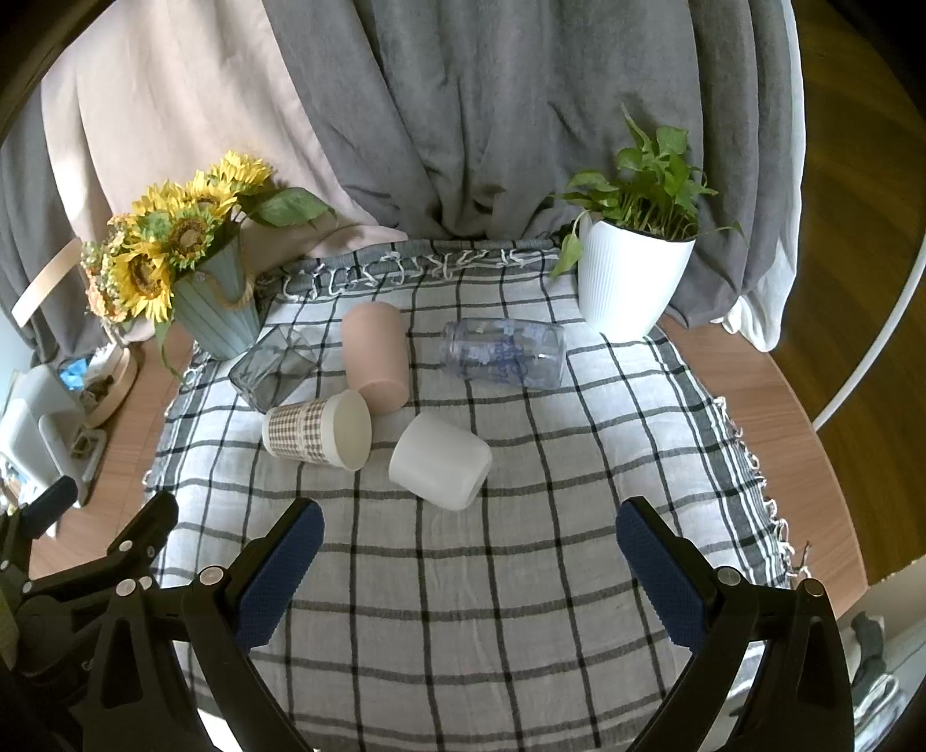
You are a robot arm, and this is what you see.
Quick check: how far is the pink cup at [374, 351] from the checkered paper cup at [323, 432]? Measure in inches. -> Roughly 4 in in a straight line.
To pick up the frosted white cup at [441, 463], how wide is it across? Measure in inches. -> Something like 3 in.
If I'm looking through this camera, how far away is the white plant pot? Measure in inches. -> Depth: 13 in.
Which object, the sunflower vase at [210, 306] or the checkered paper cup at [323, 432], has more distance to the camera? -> The sunflower vase lies farther out.
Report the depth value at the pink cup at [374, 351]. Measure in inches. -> About 13 in from the camera.
